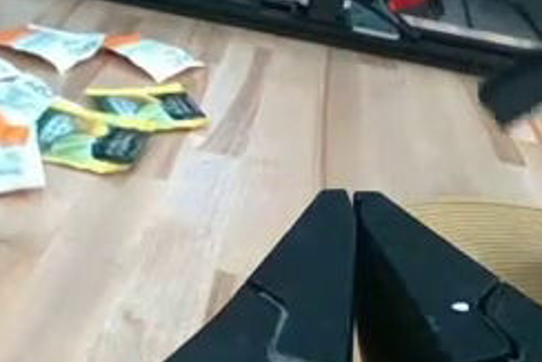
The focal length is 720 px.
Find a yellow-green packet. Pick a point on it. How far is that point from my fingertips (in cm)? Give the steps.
Where the fingertips would meet: at (367, 230), depth ≈ 10.9 cm
Yellow-green packet: at (154, 109), depth ≈ 53.2 cm
Ahead = object depth − fingertip depth = 53.2 − 10.9 = 42.3 cm
Right of the fingertips ≈ -11.6 cm
Down from the fingertips ≈ -1.7 cm
Total distance = √(ahead² + right² + down²) = √(42.3² + (-11.6)² + (-1.7)²) = 43.9 cm
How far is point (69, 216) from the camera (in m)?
0.401
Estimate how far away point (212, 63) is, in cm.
65.2
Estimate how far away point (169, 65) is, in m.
0.614
